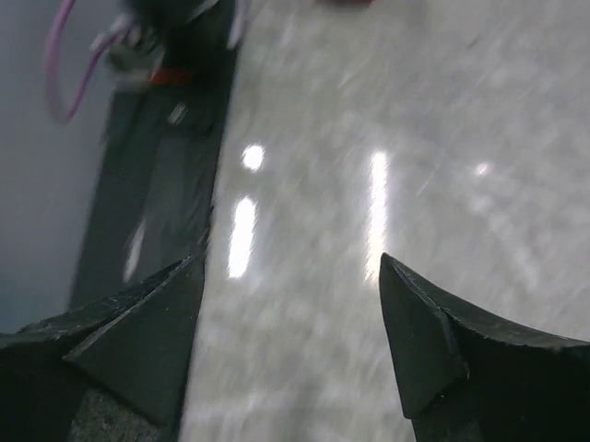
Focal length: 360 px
Q1. what is the distance from camera to the spot at x=379, y=414 minus the distance to the spot at x=463, y=412
Measure in cm.
A1. 24.0

Q2. What depth would a depth sensor at the camera report for the spot at x=330, y=319? Measure in cm.
A2. 33.0

Q3. From the camera's point of view, is the spot at x=539, y=198 or the spot at x=90, y=44 farther away?
A3. spot at x=90, y=44

Q4. Can you tell how far the spot at x=512, y=204 is from the camera? Measure in cm.
A4. 35.4

Q5. Measure how far the spot at x=379, y=414 and the spot at x=325, y=165 are from each other. Measure in cm.
A5. 23.5

